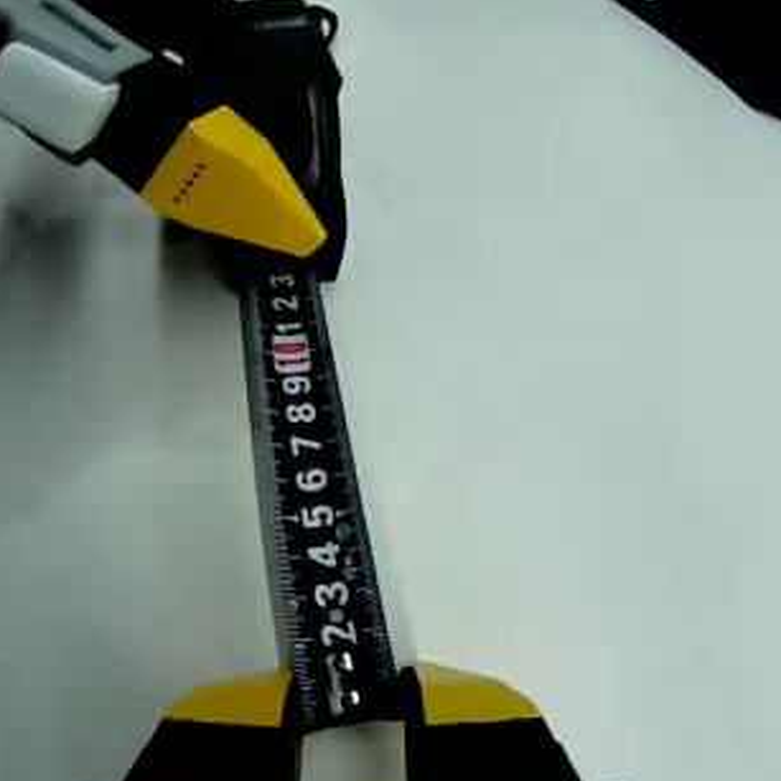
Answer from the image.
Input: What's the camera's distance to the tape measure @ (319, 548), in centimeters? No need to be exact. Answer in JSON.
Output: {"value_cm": 12}
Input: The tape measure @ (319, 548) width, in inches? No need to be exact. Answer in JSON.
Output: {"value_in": 1}
